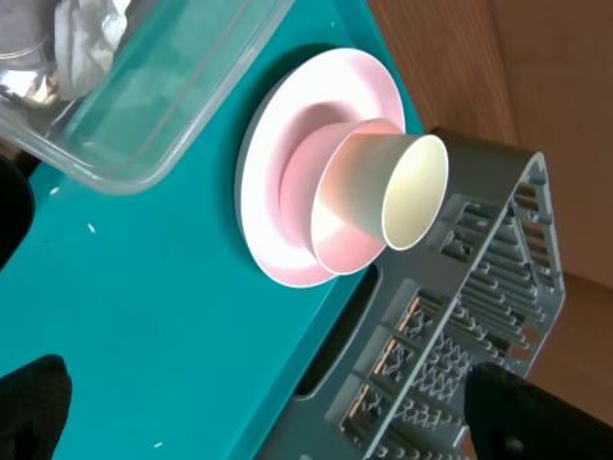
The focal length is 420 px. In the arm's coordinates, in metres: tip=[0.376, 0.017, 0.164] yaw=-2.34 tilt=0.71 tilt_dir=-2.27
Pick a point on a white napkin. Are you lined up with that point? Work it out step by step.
White napkin: pixel (91, 19)
Spot straight below the gripper: (52, 193)
Error right in the image: about 0.019 m
Error up in the image: about 0.080 m
Image right, in the arm's axes = (cos(yaw), sin(yaw)) = (cos(-2.34), sin(-2.34)) = (-0.696, -0.718)
Image up, in the arm's axes = (-sin(yaw), cos(yaw)) = (0.718, -0.696)
Move = error right * image right + error up * image up = 0.019 * (-0.696, -0.718) + 0.080 * (0.718, -0.696) = (0.044, -0.069) m
Goal = tip + move = (0.376, 0.017) + (0.044, -0.069) = (0.420, -0.052) m
Length of the move = sqrt(0.044^2 + (-0.069)^2) = 0.082 m
Lined up (within 0.02 m)? 0.082 >= 0.02, so no
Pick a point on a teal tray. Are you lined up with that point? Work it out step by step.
Teal tray: pixel (187, 340)
Spot straight below the gripper: (52, 193)
Error right in the image: about 0.071 m
Error up in the image: about -0.131 m
Image right, in the arm's axes = (cos(yaw), sin(yaw)) = (cos(-2.34), sin(-2.34)) = (-0.696, -0.718)
Image up, in the arm's axes = (-sin(yaw), cos(yaw)) = (0.718, -0.696)
Move = error right * image right + error up * image up = 0.071 * (-0.696, -0.718) + (-0.131) * (0.718, -0.696) = (-0.143, 0.040) m
Goal = tip + move = (0.376, 0.017) + (-0.143, 0.040) = (0.233, 0.057) m
Length of the move = sqrt((-0.143)^2 + 0.040^2) = 0.148 m
Lined up (within 0.02 m)? 0.148 >= 0.02, so no
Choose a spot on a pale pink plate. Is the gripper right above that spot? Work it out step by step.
Pale pink plate: pixel (340, 90)
Spot straight below the gripper: (52, 193)
Error right in the image: about 0.204 m
Error up in the image: about 0.042 m
Image right, in the arm's axes = (cos(yaw), sin(yaw)) = (cos(-2.34), sin(-2.34)) = (-0.696, -0.718)
Image up, in the arm's axes = (-sin(yaw), cos(yaw)) = (0.718, -0.696)
Move = error right * image right + error up * image up = 0.204 * (-0.696, -0.718) + 0.042 * (0.718, -0.696) = (-0.112, -0.176) m
Goal = tip + move = (0.376, 0.017) + (-0.112, -0.176) = (0.264, -0.159) m
Length of the move = sqrt((-0.112)^2 + (-0.176)^2) = 0.209 m
Lined up (within 0.02 m)? 0.209 >= 0.02, so no
